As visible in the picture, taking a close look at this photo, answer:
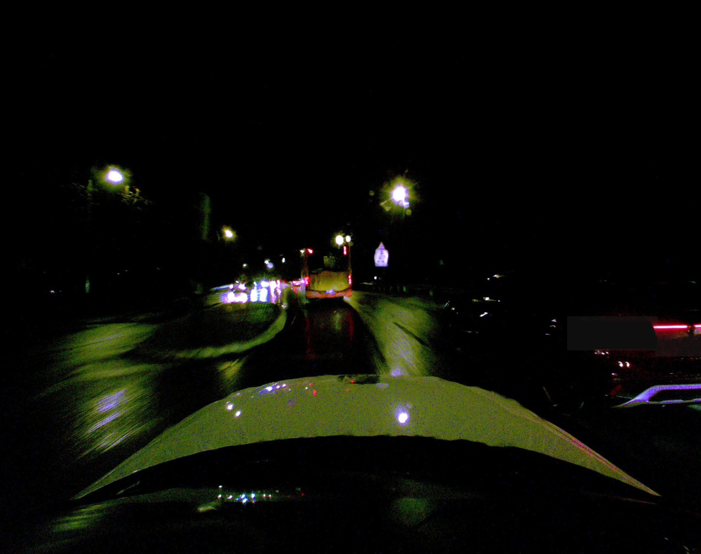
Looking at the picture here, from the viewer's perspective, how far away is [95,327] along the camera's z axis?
28.8 feet

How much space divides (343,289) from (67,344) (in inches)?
383

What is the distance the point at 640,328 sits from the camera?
2140 mm

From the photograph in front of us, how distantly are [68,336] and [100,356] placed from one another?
3.33m

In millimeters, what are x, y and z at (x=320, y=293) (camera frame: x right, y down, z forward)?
(-1794, 924, 13414)

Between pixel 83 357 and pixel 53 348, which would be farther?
pixel 53 348

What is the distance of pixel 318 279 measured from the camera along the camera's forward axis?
1339 cm

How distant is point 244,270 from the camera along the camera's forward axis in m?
6.49

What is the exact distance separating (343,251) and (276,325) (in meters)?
6.78

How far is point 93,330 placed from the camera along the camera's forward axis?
26.2 feet

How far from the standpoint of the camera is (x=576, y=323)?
2545mm

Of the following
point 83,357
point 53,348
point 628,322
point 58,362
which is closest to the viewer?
point 628,322

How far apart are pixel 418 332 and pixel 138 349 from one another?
20.9 ft

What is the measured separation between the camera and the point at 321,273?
528 inches

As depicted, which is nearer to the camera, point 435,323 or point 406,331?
point 406,331

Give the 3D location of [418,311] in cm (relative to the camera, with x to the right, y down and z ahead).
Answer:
(255, 145, 1066)

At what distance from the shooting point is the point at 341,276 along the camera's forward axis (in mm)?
13638

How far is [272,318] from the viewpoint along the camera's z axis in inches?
345

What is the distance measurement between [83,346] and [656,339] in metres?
9.61

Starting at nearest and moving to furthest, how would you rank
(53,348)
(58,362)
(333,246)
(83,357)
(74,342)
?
1. (58,362)
2. (83,357)
3. (53,348)
4. (74,342)
5. (333,246)

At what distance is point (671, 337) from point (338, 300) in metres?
12.0

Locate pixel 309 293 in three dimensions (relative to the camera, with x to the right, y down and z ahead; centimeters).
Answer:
(-234, 93, 1335)

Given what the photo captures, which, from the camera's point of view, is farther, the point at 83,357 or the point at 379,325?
the point at 379,325
